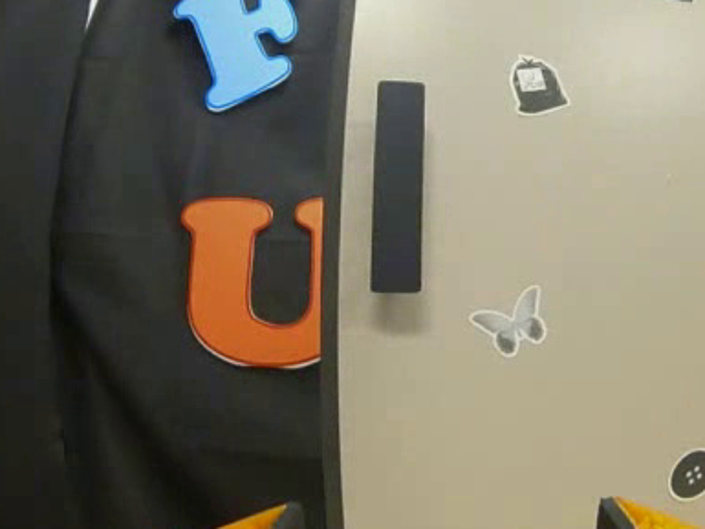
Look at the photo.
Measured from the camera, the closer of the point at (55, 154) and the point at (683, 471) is the point at (683, 471).
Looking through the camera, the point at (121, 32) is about 1.02 metres away.
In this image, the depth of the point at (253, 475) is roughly 0.91 metres.
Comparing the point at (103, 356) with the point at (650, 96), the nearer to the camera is the point at (650, 96).
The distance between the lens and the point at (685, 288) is 0.37 metres.
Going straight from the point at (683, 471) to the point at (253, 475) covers 0.72 metres.
